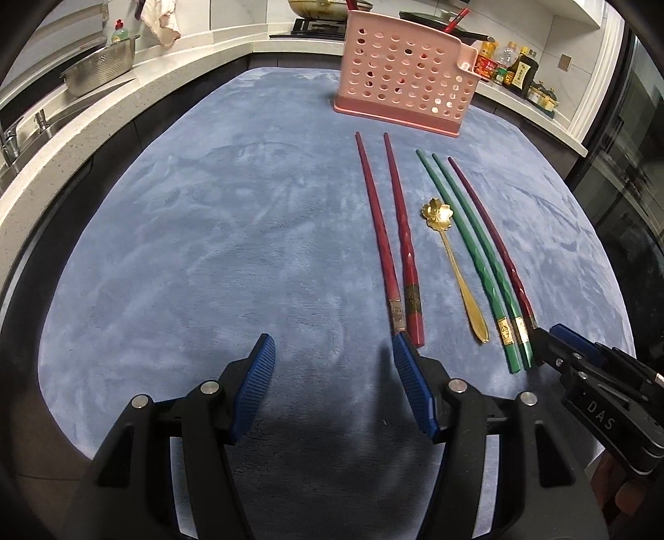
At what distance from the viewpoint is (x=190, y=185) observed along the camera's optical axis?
18.9 centimetres

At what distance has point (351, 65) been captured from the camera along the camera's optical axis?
234 mm

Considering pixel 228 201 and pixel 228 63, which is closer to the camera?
pixel 228 201

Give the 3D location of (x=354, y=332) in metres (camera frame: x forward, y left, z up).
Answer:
(0.137, -0.012, -0.034)

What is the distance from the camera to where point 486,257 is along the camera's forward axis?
0.589 feet

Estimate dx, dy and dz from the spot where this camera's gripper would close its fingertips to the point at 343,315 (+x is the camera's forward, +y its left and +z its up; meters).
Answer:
(0.012, -0.006, 0.009)

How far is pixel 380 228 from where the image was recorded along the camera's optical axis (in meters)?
0.178

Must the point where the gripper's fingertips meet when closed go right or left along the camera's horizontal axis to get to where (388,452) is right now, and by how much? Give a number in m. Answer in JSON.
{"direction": "right", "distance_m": 0.029}

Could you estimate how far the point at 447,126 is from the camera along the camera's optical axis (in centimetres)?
29.2

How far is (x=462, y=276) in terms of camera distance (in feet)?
0.546

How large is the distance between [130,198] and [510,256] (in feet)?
1.149

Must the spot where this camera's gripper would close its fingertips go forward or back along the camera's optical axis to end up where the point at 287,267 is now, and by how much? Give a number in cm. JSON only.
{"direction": "forward", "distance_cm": 2.4}

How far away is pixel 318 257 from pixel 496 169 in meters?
0.284

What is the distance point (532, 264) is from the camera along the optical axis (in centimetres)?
18.5

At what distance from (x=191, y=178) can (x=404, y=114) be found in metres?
0.266

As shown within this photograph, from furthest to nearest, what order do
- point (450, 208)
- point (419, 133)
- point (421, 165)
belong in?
1. point (419, 133)
2. point (421, 165)
3. point (450, 208)

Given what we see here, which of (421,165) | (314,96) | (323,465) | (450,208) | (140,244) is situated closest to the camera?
(323,465)

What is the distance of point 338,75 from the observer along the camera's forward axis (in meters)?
0.405

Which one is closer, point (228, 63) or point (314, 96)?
point (314, 96)

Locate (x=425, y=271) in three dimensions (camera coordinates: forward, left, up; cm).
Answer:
(16.6, -6.3, -0.1)

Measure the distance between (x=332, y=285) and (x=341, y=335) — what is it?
0.031 meters

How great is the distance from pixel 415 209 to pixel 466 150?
18.1cm

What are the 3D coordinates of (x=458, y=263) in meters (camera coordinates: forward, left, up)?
(0.173, -0.093, 0.005)

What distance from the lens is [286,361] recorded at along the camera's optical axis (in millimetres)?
125

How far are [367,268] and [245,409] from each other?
0.369 feet

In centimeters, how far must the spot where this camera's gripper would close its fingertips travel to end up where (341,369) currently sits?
1.8

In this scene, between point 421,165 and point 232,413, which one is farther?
point 421,165
